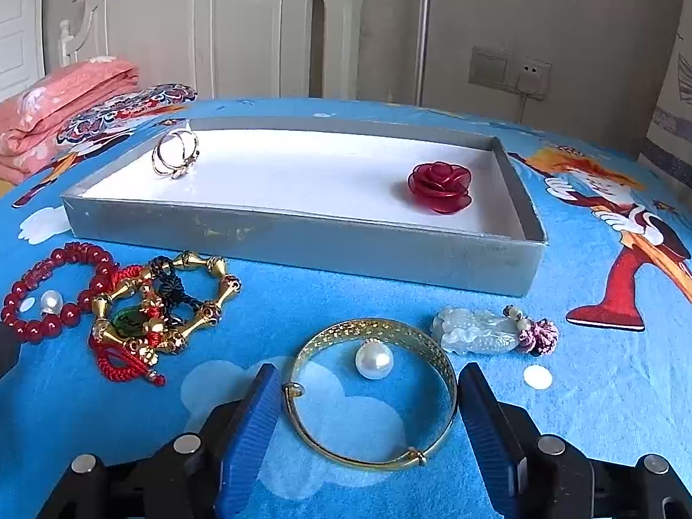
Out of the pearl and the red rose, the wider one in real life is the red rose.
The grey tray located at column 303, row 239, as compared with the red rose, is found further to the left in the image.
Along the image's vertical axis, the grey tray located at column 303, row 239 is displaced from the pearl in this direction: up.
Vertical direction of the pearl from the red rose in the frame: down
the depth move for the pearl to reach the red rose, relative to the camera, is farther
